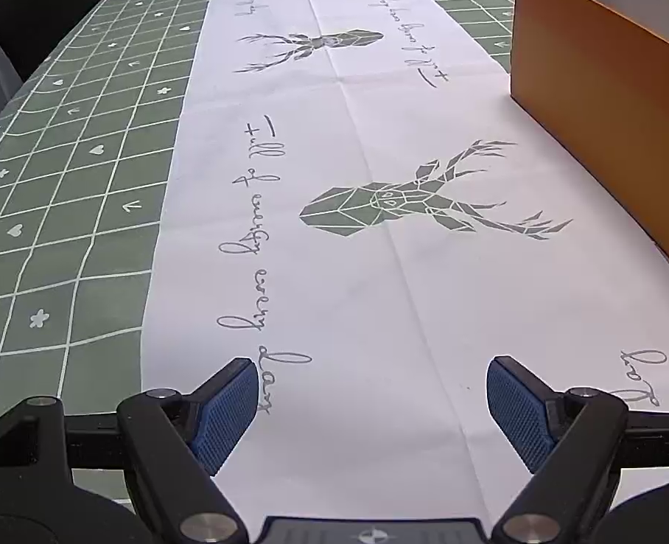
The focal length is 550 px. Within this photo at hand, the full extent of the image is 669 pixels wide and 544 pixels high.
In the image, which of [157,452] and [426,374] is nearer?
[157,452]

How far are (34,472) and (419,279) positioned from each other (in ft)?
0.784

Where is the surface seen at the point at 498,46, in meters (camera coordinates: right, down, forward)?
(0.162, -0.224, 0.499)

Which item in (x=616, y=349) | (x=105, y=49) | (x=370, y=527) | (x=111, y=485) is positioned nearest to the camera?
(x=370, y=527)

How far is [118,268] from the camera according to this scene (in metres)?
0.318

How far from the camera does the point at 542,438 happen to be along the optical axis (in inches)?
4.03

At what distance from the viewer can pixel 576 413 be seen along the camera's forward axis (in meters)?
0.098

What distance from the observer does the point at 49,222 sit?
35.9cm

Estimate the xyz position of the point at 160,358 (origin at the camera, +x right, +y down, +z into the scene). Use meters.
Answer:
(-0.087, 0.044, 0.266)

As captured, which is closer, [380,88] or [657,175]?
[657,175]

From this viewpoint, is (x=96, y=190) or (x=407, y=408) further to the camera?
(x=96, y=190)

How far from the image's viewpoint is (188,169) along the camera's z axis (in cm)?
38.6

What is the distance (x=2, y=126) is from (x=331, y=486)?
0.501 m

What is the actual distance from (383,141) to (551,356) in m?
0.207

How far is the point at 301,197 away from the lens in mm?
349

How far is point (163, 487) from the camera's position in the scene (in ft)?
0.235

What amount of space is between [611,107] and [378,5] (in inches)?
15.94

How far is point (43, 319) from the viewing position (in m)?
0.293

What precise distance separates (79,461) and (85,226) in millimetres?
294

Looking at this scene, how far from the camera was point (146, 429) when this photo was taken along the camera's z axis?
0.088 metres

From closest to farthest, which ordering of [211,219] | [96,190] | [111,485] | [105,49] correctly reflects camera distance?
[111,485] < [211,219] < [96,190] < [105,49]

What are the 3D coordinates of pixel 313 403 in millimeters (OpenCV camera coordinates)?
(-10, 58, 241)

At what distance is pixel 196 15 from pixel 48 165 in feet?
1.145
